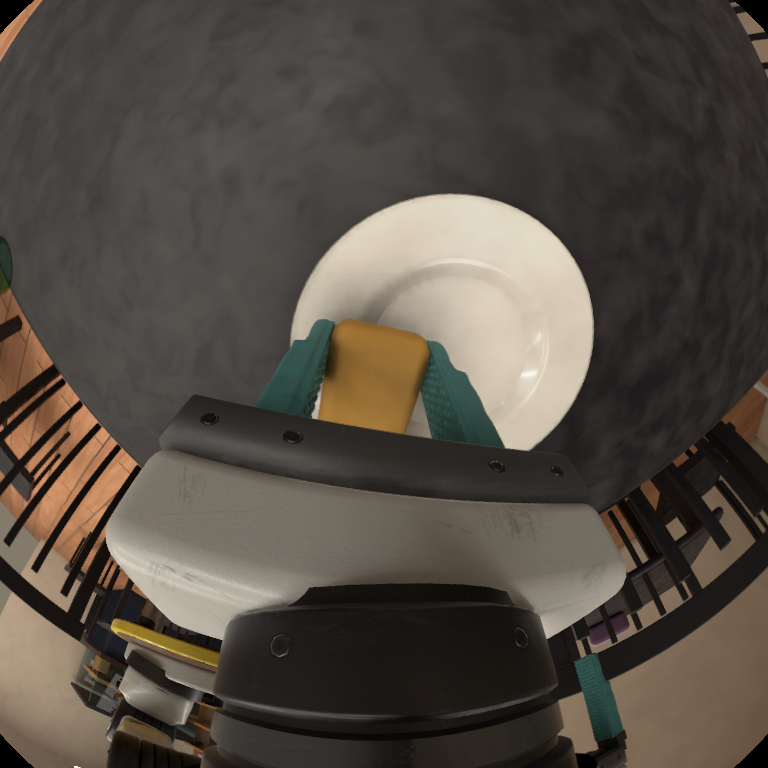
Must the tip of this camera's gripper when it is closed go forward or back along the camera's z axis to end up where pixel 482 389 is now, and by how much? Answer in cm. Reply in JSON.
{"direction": "forward", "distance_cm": 4.5}

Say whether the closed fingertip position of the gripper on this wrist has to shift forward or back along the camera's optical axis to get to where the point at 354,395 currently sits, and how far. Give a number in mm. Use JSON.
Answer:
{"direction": "back", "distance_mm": 20}

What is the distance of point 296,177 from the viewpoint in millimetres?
158

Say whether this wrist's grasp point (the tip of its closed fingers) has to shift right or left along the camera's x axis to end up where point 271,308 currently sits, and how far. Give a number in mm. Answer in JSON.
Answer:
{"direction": "left", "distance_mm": 72}

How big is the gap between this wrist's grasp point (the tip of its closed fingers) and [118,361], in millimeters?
239

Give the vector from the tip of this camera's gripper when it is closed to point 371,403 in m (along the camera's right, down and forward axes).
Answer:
(-0.003, 0.031, -0.017)

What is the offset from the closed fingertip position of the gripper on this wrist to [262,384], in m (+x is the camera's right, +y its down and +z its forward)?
(-0.089, 0.021, 0.044)

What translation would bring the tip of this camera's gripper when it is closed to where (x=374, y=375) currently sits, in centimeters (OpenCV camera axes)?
(-0.1, 1.7, -2.5)

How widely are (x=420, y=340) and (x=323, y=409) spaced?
0.065 meters

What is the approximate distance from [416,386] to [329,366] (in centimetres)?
4.7

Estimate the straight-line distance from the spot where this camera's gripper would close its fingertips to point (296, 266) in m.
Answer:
0.076

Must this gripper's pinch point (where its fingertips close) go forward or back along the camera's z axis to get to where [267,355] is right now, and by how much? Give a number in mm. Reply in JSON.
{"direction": "forward", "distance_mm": 32}

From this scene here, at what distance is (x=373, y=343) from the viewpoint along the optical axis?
154 mm

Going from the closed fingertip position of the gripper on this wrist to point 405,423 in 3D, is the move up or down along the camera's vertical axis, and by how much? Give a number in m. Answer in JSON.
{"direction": "down", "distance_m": 0.043}

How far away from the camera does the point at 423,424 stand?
0.242 meters

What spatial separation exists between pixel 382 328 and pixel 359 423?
54 mm

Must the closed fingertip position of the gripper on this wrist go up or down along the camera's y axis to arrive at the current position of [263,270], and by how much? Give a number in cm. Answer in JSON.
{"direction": "up", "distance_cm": 5.4}

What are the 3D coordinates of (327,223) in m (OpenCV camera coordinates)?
(-0.035, -0.099, 0.174)

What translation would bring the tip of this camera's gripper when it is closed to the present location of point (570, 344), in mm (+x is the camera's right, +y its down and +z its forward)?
(140, -8, 15)

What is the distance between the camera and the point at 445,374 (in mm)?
144
